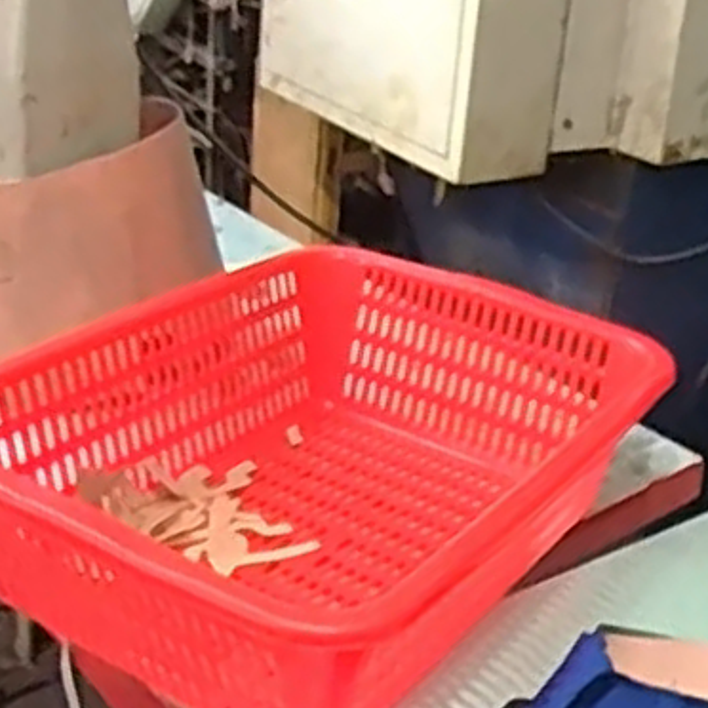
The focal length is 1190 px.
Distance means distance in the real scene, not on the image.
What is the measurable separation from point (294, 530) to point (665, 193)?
837 mm

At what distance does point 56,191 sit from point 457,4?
576mm

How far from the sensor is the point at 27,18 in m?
0.872

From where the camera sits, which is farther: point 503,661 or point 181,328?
point 181,328

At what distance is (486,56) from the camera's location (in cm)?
131.9

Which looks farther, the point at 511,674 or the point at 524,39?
the point at 524,39

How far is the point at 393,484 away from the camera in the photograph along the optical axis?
895 millimetres

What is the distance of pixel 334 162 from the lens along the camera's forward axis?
1784mm

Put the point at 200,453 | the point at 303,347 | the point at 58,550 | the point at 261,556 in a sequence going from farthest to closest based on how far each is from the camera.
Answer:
the point at 303,347 → the point at 200,453 → the point at 261,556 → the point at 58,550

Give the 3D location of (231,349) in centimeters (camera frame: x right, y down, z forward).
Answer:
(-9.3, -0.4, 91.1)

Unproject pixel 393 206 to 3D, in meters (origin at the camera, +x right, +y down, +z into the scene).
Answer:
(0.062, -0.234, 1.873)

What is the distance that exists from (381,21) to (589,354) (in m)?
0.702

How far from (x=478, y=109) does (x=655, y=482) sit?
0.584 m

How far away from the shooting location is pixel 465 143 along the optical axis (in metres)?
1.370

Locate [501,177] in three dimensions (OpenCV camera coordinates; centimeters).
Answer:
(17.7, -21.1, 141.2)

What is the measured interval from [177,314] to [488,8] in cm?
61.7

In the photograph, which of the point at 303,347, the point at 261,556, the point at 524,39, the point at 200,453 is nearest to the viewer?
the point at 261,556

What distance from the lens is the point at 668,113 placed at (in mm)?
1375

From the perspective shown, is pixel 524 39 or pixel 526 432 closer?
pixel 526 432

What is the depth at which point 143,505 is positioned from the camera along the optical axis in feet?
2.703

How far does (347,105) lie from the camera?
1515mm

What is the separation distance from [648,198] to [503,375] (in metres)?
0.642

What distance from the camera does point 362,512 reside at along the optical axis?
33.89 inches
